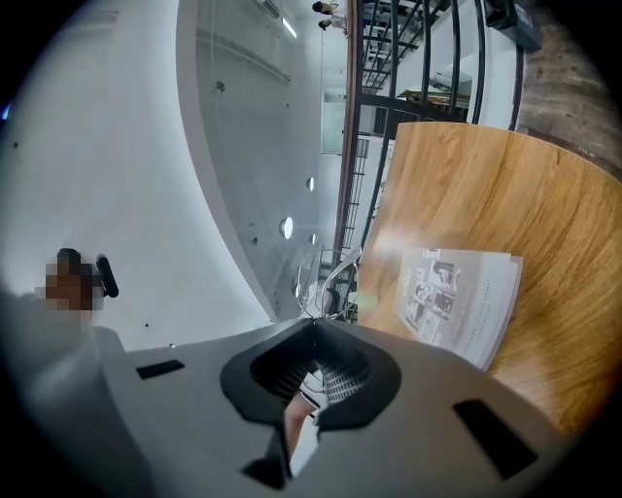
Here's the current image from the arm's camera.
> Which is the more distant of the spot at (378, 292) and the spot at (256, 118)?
The spot at (256, 118) sits farther back.
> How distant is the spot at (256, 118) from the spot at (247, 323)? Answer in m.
Close to 5.03m.
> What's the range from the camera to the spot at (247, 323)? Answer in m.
2.83m or so.
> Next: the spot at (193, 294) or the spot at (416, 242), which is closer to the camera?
The spot at (416, 242) is closest.
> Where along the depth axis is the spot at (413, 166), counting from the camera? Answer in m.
0.37m.
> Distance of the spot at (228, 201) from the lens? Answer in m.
2.83m.
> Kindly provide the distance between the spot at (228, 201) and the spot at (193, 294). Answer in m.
Around 2.09m.
